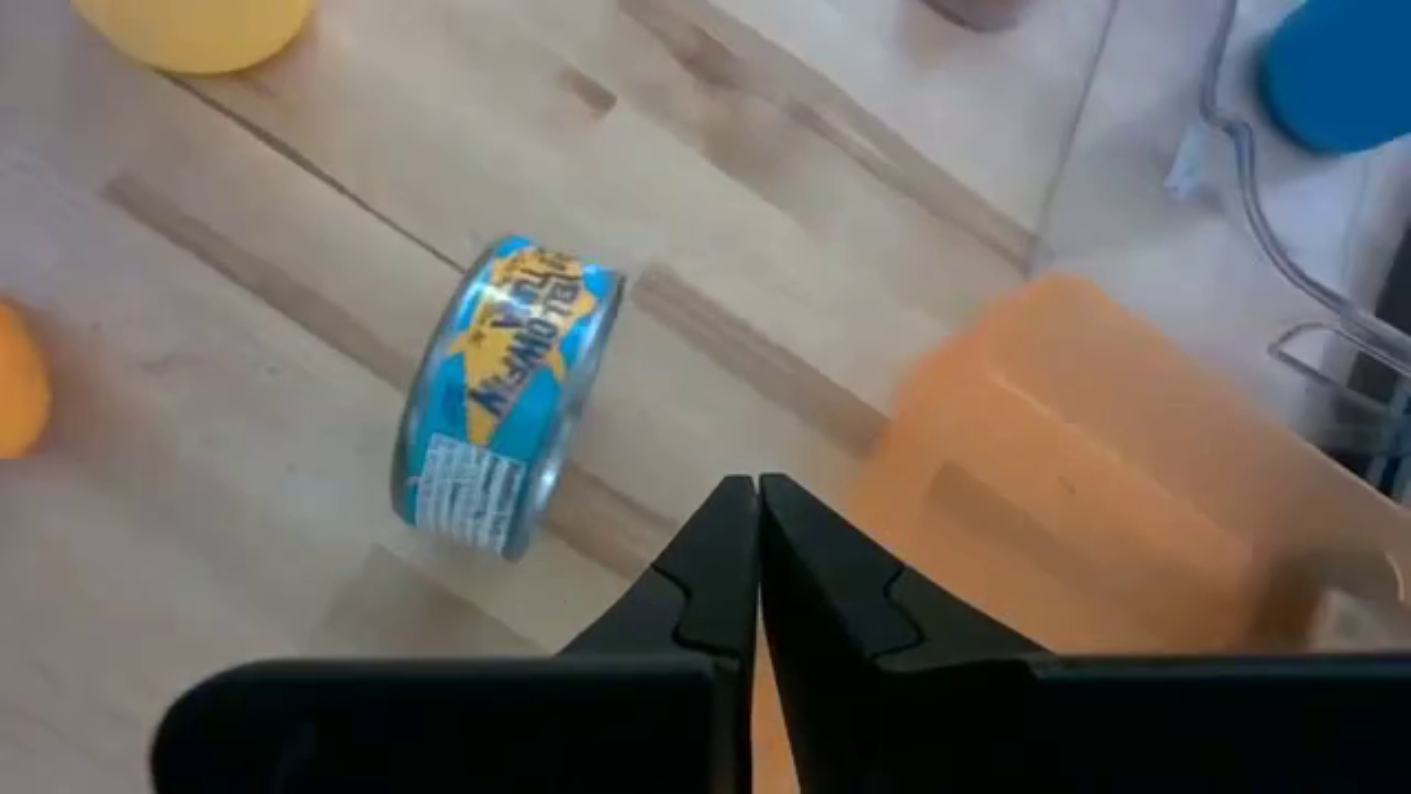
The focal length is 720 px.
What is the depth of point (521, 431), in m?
0.16
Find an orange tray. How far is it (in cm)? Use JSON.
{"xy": [1059, 486], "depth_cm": 27.6}
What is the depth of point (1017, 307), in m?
0.28
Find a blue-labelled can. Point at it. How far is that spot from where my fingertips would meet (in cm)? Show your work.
Where the fingertips would meet: pixel (771, 512), depth: about 10.9 cm
Blue-labelled can: pixel (508, 398), depth: about 15.9 cm
Forward = object depth - fingertip depth = 15.9 - 10.9 = 5.0 cm
Right of the fingertips: about -5.3 cm
Down from the fingertips: about -1.7 cm
Total distance = sqrt(forward^2 + right^2 + down^2) = sqrt(5.0^2 + (-5.3)^2 + (-1.7)^2) = 7.5 cm
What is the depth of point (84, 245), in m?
0.22
